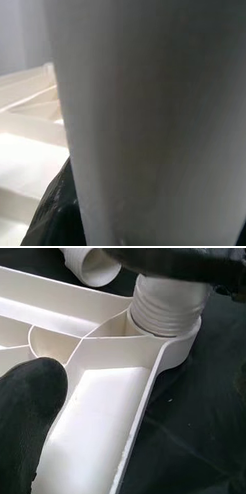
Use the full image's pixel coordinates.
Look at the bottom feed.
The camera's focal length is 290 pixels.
**Does point <33, 475> lie farther from the camera than the corner socket @ <162, 322>?**
no

**Depth estimate for point <225, 277>, please. Reply in plain English.**
Point <225, 277> appears at a camera distance of 14.0 cm.

**does point <50, 266> exceed 20 cm in distance from the camera**
yes

**Verify: point <75, 308> has smaller depth from the camera than point <189, 481>.**
no

